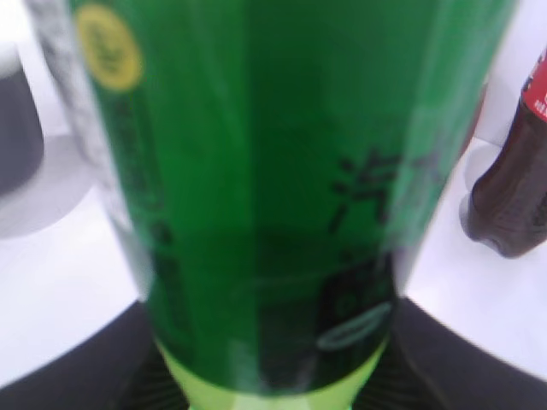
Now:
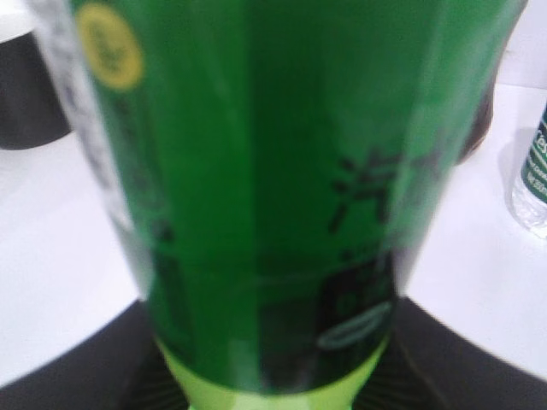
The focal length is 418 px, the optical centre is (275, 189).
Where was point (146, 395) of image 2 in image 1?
on the gripper
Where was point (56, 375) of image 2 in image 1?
on the gripper
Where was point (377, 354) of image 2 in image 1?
on the gripper
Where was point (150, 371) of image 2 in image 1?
on the gripper
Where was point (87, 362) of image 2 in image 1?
on the gripper
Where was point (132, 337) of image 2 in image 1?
on the gripper
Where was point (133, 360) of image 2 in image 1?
on the gripper
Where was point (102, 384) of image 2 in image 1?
on the gripper
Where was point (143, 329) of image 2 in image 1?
on the gripper
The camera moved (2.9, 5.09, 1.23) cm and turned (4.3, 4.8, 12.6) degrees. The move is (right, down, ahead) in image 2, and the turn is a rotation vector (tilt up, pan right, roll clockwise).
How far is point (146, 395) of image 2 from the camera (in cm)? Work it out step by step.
Match in image 1: it moves with the camera, so can't triangulate
Estimated depth ≈ 6.5 cm
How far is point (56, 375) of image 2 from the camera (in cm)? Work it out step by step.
Match in image 1: it moves with the camera, so can't triangulate
Estimated depth ≈ 6.3 cm
